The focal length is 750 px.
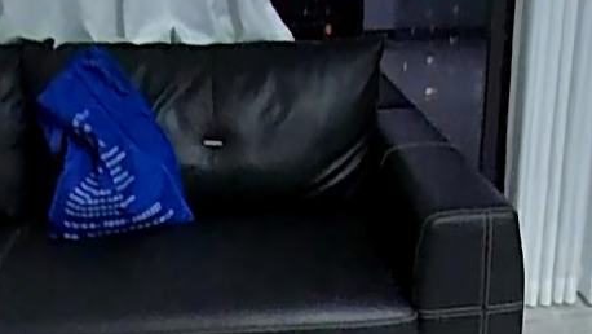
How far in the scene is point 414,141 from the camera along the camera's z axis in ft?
5.937

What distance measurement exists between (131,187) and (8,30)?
0.585 meters

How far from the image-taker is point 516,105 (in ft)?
7.594

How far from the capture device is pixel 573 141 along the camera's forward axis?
2.370m

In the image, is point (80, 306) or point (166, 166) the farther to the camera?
point (80, 306)

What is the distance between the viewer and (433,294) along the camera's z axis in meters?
1.448

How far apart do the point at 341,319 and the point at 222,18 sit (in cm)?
82.6

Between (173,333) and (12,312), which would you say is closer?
(173,333)

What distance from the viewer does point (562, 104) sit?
2362 millimetres

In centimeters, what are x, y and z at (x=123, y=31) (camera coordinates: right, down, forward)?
(-40.7, -31.9, 178.8)

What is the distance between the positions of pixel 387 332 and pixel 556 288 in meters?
1.045

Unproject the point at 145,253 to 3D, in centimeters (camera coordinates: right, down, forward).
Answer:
(-32.4, 18.5, 162.8)

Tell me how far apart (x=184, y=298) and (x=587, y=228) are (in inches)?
52.06

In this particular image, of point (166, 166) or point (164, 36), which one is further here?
point (164, 36)

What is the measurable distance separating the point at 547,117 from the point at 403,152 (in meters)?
0.754

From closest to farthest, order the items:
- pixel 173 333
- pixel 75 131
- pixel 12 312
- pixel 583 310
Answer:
pixel 173 333 < pixel 75 131 < pixel 12 312 < pixel 583 310

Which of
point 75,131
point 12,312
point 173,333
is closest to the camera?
point 173,333

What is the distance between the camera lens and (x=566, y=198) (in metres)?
2.330

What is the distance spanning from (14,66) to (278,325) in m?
0.904

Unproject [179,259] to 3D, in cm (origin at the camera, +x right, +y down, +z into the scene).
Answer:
(-25.3, 20.0, 163.7)

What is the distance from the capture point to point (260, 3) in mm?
1748

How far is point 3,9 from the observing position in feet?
5.976

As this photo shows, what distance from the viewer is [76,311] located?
6.160ft
